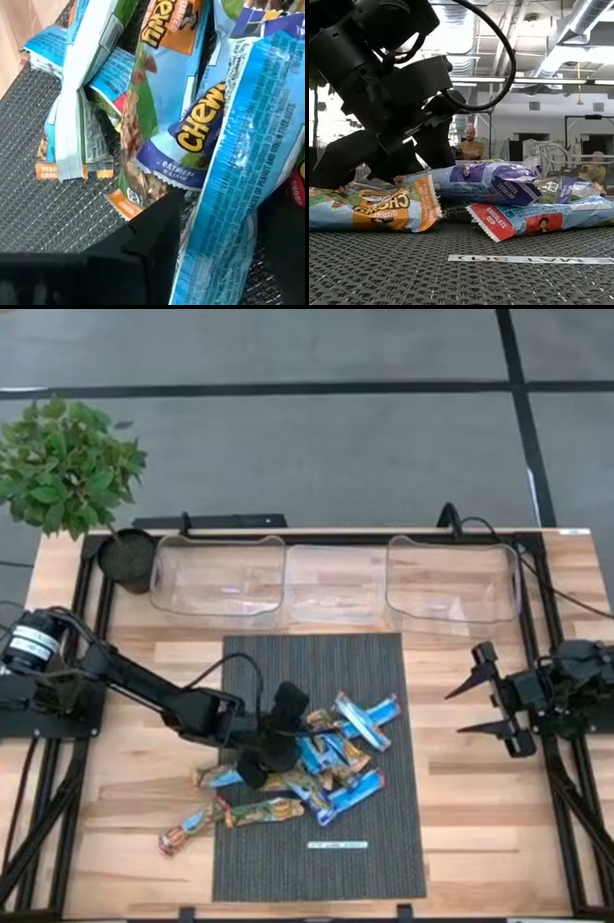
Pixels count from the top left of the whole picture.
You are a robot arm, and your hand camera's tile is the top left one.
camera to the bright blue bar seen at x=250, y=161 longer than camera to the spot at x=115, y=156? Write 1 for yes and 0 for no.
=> 0
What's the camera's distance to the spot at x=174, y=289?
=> 10.2 centimeters.
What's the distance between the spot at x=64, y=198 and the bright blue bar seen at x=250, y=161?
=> 15.6 centimeters.
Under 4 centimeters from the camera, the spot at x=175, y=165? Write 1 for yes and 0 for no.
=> 0
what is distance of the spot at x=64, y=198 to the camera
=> 20.4 centimeters.
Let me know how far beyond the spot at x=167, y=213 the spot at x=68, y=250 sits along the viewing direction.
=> 11.1 centimeters.
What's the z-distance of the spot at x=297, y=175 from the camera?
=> 8.2 centimeters.
